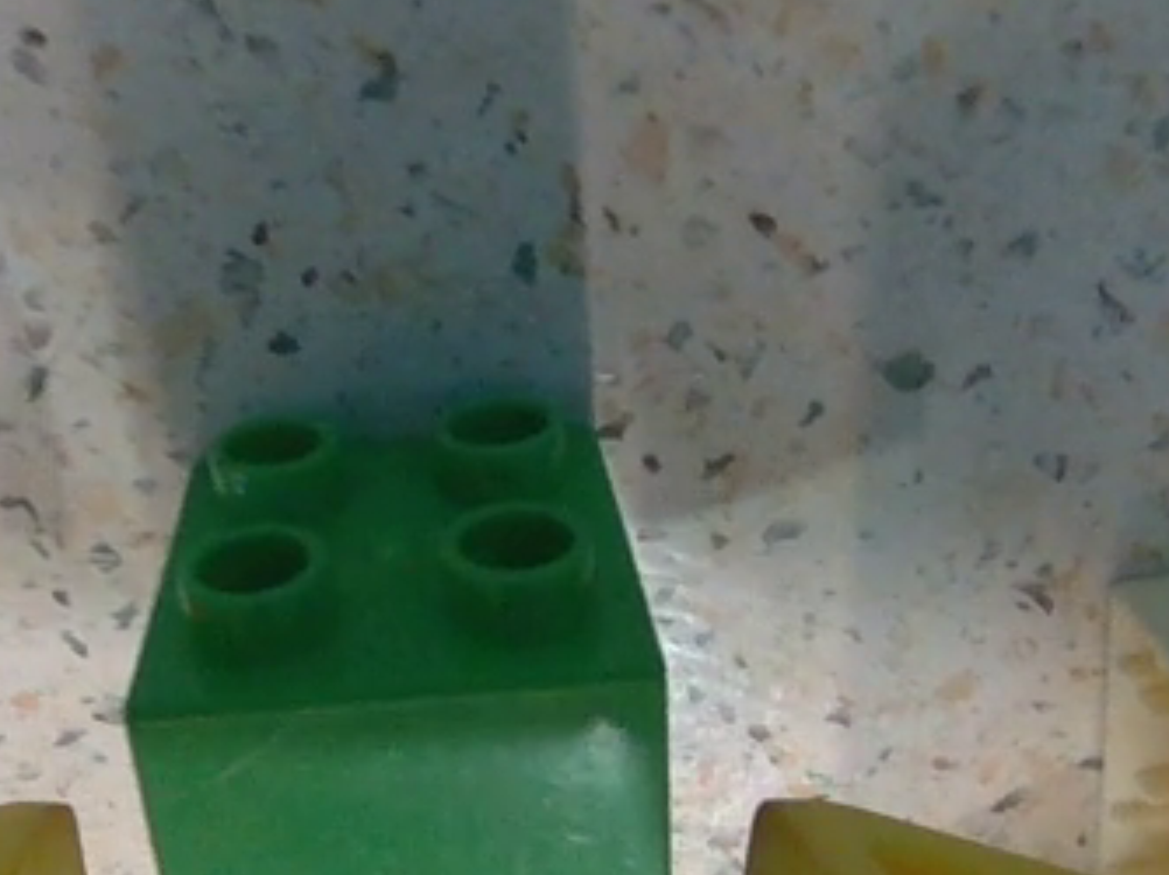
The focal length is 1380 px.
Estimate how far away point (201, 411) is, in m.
0.106
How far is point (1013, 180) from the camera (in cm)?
9.8
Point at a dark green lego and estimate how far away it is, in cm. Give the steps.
Position in the image: (400, 708)
Opposite edges: (146, 791), (666, 752)
Size in pixels = sqrt((666 - 146)^2 + (791 - 752)^2) = 521 px
Actual size: about 3.1 cm
Distance from the camera = focal length * actual size / size in pixels = 1380 * 3.1 / 521 = 8.2 cm
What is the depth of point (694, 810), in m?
0.122
